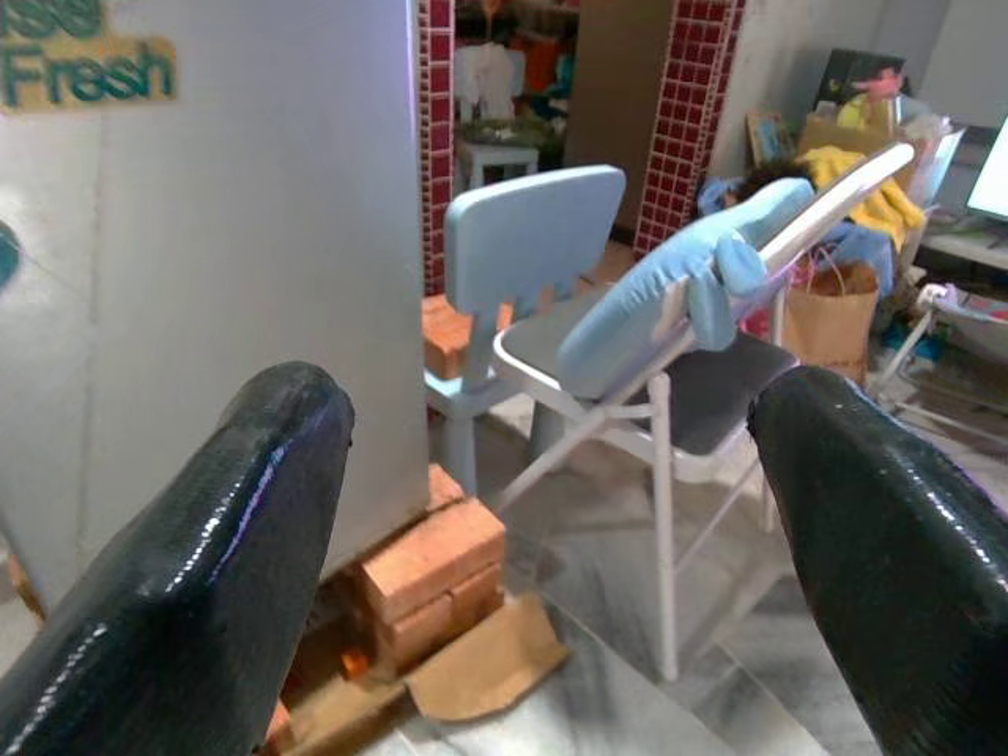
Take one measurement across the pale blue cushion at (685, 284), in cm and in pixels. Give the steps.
Real size ≈ 12.7 cm
Edge pixels: (657, 249), (731, 339)
Apparent size = √((731 - 657)² + (339 - 249)²) = 117 px
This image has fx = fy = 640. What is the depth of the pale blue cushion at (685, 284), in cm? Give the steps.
Depth = focal length · real size / apparent size = 640 · 12.7 / 117 = 69.5 cm
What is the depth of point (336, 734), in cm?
82.9
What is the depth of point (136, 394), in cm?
55.3
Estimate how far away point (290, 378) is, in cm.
9.3
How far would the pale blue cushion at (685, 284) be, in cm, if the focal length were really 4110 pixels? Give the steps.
Depth = focal length · real size / apparent size = 4110 · 12.7 / 117 = 446.1 cm
